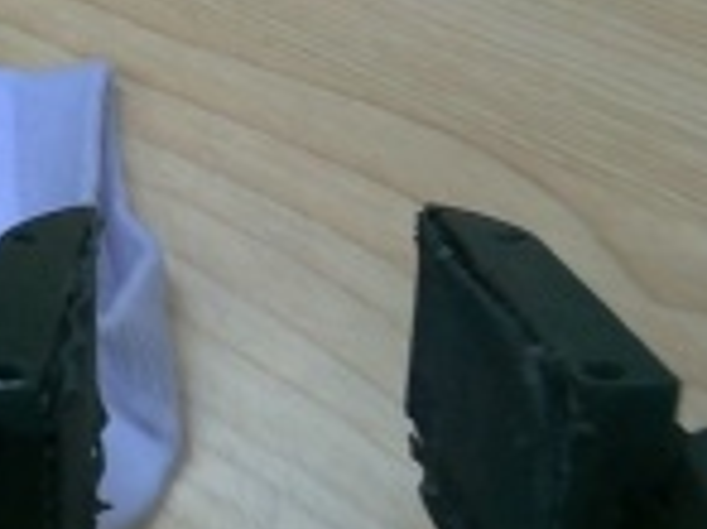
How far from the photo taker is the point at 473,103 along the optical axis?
179mm

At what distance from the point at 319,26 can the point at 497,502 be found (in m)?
0.120

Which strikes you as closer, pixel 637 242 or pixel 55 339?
pixel 55 339

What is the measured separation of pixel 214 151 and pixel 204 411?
0.046 m

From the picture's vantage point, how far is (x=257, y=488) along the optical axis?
148 millimetres

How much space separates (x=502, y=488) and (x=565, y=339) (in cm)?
1.3

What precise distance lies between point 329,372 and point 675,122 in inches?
2.72

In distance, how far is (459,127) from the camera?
0.176 m

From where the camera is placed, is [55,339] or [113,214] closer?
[55,339]

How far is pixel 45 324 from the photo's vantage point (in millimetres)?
77

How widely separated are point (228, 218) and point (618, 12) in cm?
7.6

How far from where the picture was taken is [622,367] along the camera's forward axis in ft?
0.252

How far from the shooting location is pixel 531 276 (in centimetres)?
8.9

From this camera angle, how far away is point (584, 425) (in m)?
0.075

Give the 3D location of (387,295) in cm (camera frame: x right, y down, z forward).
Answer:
(0.4, 0.5, 16.2)

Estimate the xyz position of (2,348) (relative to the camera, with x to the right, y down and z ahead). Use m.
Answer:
(-0.026, 0.006, 0.073)

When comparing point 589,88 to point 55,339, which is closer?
point 55,339

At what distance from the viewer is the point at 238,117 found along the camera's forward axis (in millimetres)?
179

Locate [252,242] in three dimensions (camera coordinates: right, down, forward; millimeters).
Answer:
(-17, -4, 167)

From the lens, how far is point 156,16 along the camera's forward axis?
0.190 m
